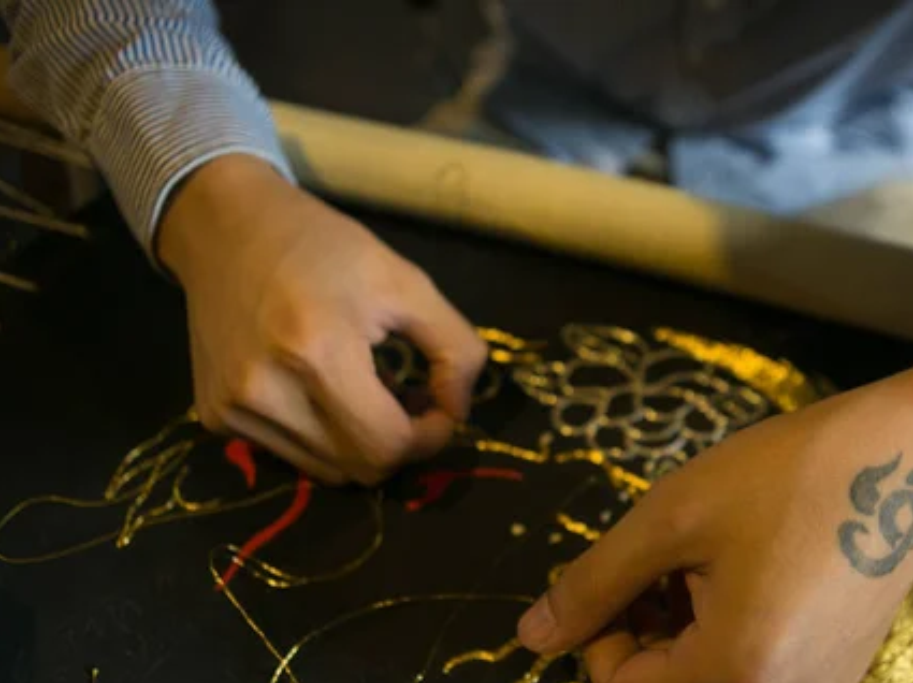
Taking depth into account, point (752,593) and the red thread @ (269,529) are 16 centimeters apart.
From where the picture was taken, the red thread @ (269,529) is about 44 centimeters away.
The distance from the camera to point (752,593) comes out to 36 centimeters.
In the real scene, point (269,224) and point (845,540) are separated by 20 centimeters, point to point.
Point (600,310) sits 52 centimeters from the camera.
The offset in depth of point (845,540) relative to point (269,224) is -7 centimeters.
